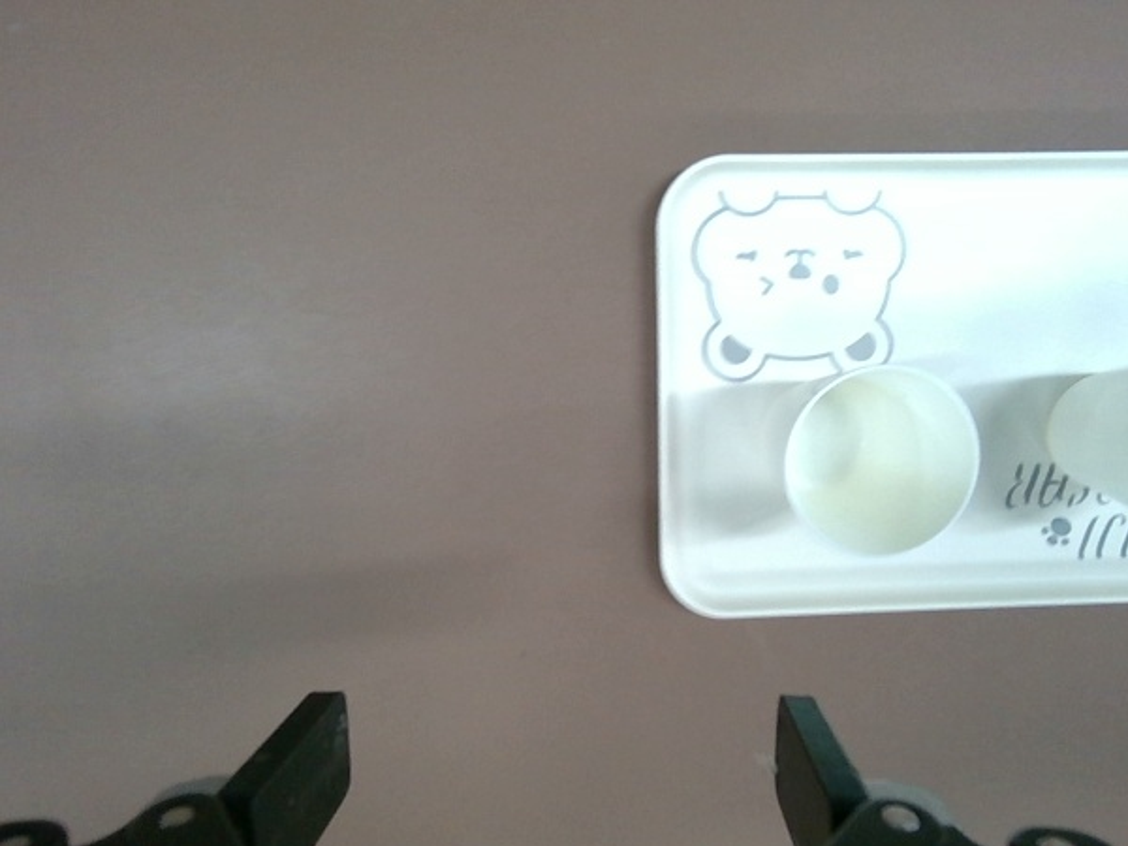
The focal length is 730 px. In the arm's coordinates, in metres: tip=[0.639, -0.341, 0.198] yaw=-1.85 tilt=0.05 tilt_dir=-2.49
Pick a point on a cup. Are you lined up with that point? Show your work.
Cup: pixel (1125, 427)
Spot straight below the gripper: (572, 536)
Error right in the picture ≈ 0.237 m
Error up in the picture ≈ 0.054 m
Picture right, in the arm's axes = (cos(yaw), sin(yaw)) = (cos(-1.85), sin(-1.85)) = (-0.276, -0.961)
Picture up, in the arm's axes = (-sin(yaw), cos(yaw)) = (0.961, -0.276)
Move = error right × picture right + error up × picture up = 0.237 × (-0.276, -0.961) + 0.054 × (0.961, -0.276) = (-0.014, -0.243) m
Target = tip + move = (0.639, -0.341) + (-0.014, -0.243) = (0.625, -0.584) m
Distance to move = √((-0.014)² + (-0.243)²) = 0.243 m
Lined up (within 0.02 m)? 0.243 ≥ 0.02, so no
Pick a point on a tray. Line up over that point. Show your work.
Tray: pixel (1008, 273)
Spot straight below the gripper: (572, 536)
Error right in the picture ≈ 0.218 m
Error up in the picture ≈ 0.126 m
Picture right, in the arm's axes = (cos(yaw), sin(yaw)) = (cos(-1.85), sin(-1.85)) = (-0.276, -0.961)
Picture up, in the arm's axes = (-sin(yaw), cos(yaw)) = (0.961, -0.276)
Move = error right × picture right + error up × picture up = 0.218 × (-0.276, -0.961) + 0.126 × (0.961, -0.276) = (0.061, -0.244) m
Target = tip + move = (0.639, -0.341) + (0.061, -0.244) = (0.700, -0.585) m
Distance to move = √(0.061² + (-0.244)²) = 0.252 m
Lined up before the move (within 0.02 m)? 0.252 ≥ 0.02, so no
